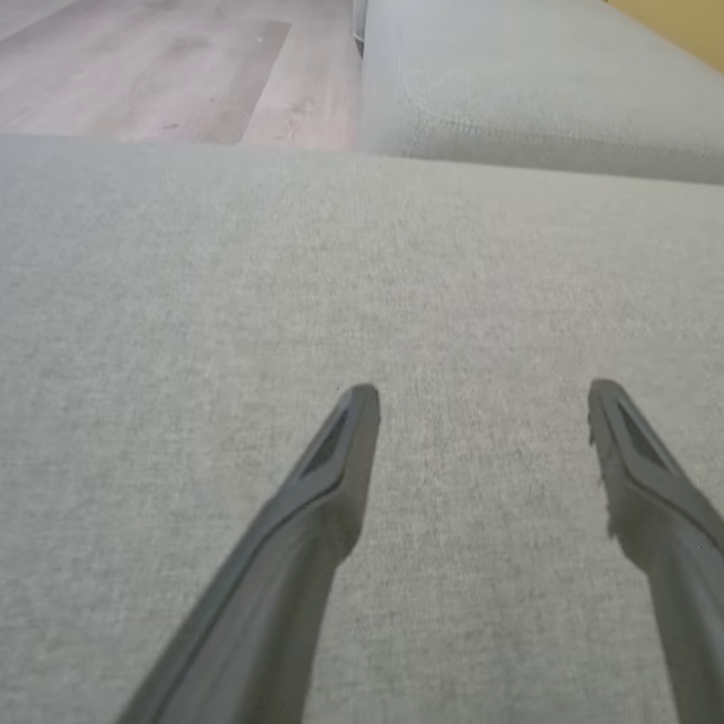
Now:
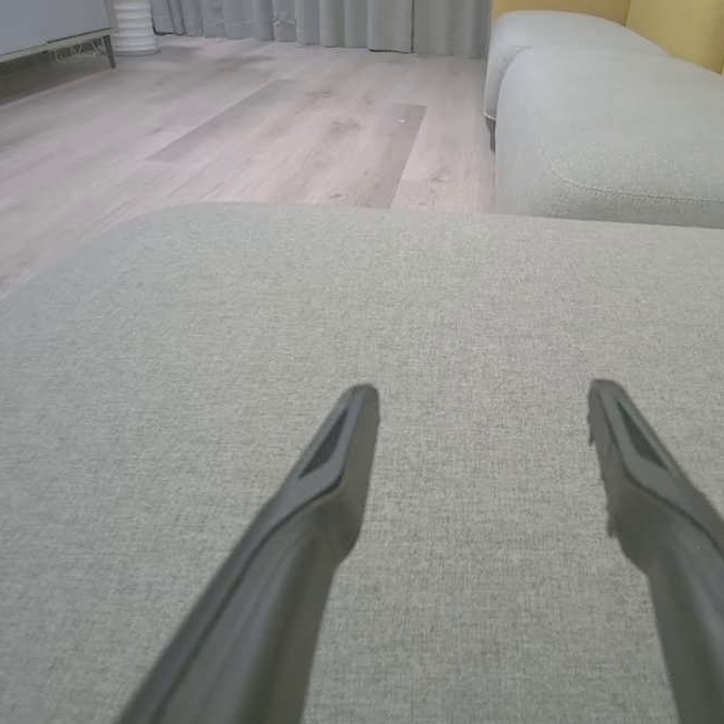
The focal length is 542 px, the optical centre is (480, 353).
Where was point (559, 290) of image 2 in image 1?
[368, 262]
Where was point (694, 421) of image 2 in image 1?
[536, 471]
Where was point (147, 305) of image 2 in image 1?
out of view
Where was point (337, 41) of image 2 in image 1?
out of view
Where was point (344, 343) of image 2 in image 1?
out of view
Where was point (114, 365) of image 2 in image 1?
out of view
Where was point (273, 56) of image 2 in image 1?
out of view
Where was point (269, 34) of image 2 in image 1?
out of view
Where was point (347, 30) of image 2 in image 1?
out of view
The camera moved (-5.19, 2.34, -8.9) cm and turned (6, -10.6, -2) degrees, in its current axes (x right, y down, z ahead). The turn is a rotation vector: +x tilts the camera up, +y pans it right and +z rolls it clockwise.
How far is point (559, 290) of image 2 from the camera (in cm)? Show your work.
Same point in image 1: (368, 262)
Lens distortion: small
With the camera's turn undone = (368, 262) rotated by (-6, 10.6, 2) degrees = (473, 319)
Parallax in x = 473 - 559 = -86 px
Pixels from centre = 473 - 480 = -7 px
Depth = (focal length * move right - pixels from centre * move ahead) / parallax = (542 * (-5.19) - (-7) * (-8.9)) / (-86) = (-2812.98 - 62.3) / (-86) = -2875.28 / (-86) = 33.4 cm
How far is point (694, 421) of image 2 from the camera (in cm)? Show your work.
Same point in image 1: (536, 471)
Lens distortion: small
With the camera's turn undone = (536, 471) rotated by (-6, 10.6, 2) degrees = (638, 542)
Parallax in y = 542 - 421 = 121 px
Pixels from centre = 542 - 353 = 189 px
Depth = (focal length * move down - pixels from centre * move ahead) / parallax = (542 * 2.34 - 189 * (-8.9)) / 121 = (1268.28 - (-1682.1)) / 121 = 2950.38 / 121 = 24.4 cm
